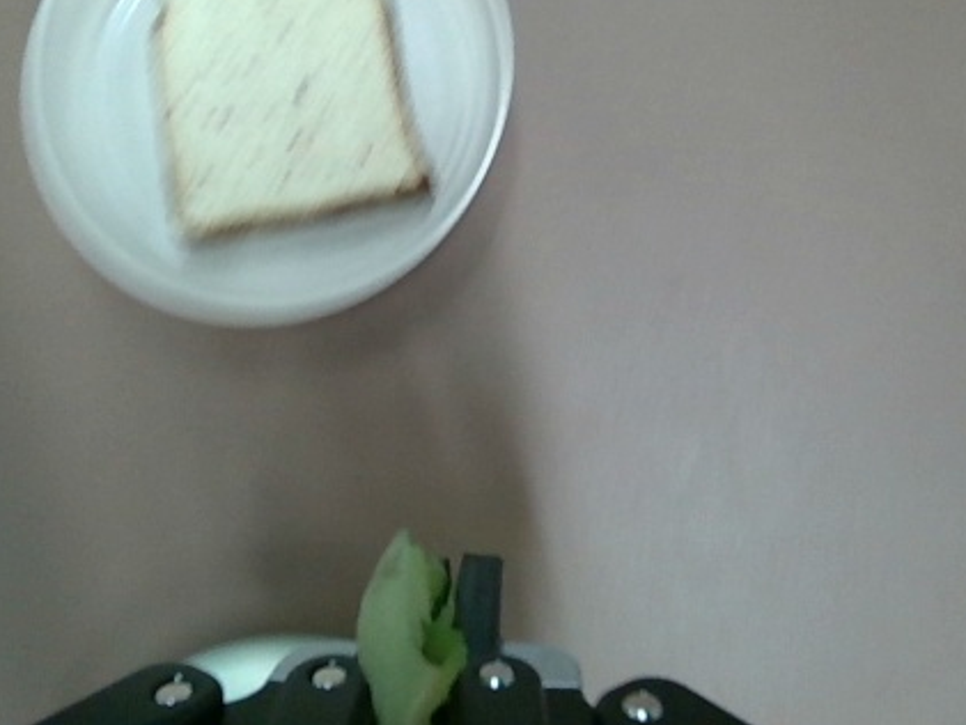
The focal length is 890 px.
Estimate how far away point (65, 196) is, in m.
0.36
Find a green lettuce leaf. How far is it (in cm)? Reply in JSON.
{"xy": [409, 643], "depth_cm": 12.8}
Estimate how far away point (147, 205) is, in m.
0.37
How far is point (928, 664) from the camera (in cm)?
35.0
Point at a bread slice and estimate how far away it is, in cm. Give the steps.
Location: (287, 115)
Endpoints: (162, 90), (394, 37)
Span in pixels = sqrt((394 - 162)**2 + (90 - 37)**2) = 238 px
True span ~ 9.9 cm
Depth = focal length * true span / span in pixels = 890 * 9.9 / 238 = 37.0 cm
